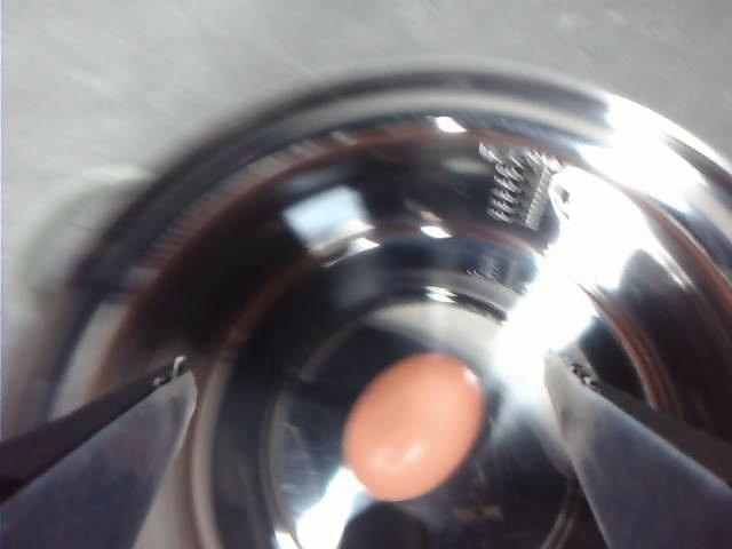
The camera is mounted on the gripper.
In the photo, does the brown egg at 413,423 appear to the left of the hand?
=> Nope
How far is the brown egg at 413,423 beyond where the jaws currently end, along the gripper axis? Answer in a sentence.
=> The along-axis distance from the fingertips to the brown egg at 413,423 works out to 33 mm.
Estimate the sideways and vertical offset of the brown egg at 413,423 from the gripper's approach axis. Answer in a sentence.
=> The in-plane displacement from the gripper axis to the brown egg at 413,423 amounts to 14 mm to the right and 41 mm down.
